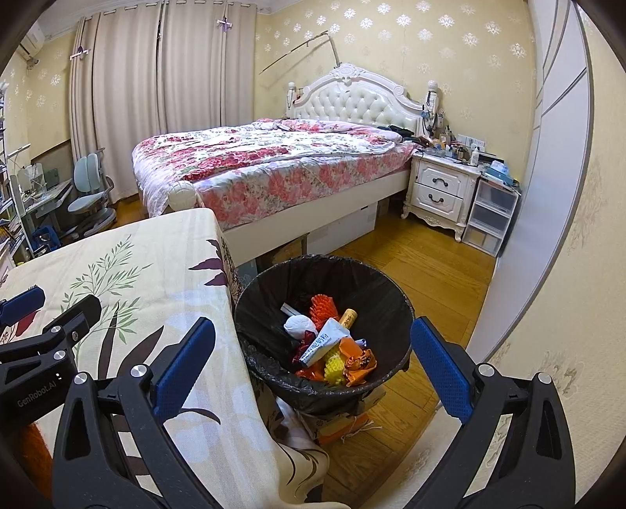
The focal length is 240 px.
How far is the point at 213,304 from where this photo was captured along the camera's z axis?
0.265 meters

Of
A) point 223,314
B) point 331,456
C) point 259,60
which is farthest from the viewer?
point 259,60

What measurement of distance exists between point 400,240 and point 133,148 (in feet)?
9.793

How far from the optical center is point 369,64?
1848mm

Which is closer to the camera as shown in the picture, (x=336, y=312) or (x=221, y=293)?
(x=221, y=293)

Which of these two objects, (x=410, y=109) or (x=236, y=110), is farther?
(x=236, y=110)

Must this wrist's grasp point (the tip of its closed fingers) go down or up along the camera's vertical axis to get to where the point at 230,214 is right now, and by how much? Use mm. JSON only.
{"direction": "up", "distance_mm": 173}

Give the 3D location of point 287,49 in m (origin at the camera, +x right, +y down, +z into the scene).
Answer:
(-0.348, -2.655, 2.320)

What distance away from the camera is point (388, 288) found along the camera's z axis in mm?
401

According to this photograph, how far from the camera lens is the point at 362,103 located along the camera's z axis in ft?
6.731

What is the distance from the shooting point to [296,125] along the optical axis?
1863 millimetres

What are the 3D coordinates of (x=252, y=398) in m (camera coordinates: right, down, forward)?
(-0.055, 0.130, 0.182)

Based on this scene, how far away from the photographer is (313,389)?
0.285 meters

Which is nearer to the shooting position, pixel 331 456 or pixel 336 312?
pixel 336 312

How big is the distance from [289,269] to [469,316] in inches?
41.83

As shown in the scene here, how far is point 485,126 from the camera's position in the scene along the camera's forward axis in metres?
1.424

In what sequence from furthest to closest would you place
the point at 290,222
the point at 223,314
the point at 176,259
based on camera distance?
the point at 290,222, the point at 176,259, the point at 223,314

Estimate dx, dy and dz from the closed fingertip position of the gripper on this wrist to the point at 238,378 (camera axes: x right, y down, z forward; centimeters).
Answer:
(-7.1, 8.0, 6.6)

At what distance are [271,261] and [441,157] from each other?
1.460 metres

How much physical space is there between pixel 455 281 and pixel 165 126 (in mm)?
3278

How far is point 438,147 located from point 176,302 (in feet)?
6.723

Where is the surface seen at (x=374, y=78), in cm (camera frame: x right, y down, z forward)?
(58.8, -168.8, 184.3)

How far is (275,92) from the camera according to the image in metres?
2.863

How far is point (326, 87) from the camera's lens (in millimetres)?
2247

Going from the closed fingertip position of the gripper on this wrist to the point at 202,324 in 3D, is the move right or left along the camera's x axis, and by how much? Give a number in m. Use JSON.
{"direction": "left", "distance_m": 0.052}

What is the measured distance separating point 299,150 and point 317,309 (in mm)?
833

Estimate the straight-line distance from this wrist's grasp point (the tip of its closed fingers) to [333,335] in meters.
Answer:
0.265
